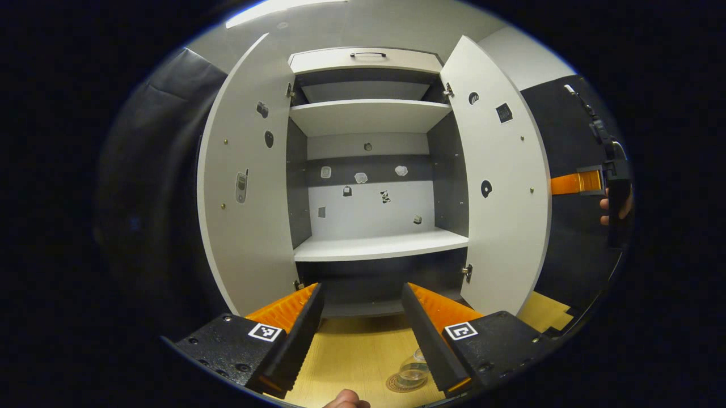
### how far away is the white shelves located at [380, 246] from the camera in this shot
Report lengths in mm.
479 mm.

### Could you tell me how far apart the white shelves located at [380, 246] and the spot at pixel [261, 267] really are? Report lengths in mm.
312 mm.

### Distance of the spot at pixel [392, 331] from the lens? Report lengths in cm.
47.1 cm.

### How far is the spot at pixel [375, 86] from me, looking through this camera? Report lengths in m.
0.523 m.

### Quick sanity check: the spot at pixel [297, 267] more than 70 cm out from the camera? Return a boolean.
False

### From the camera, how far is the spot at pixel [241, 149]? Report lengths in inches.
8.5 in.

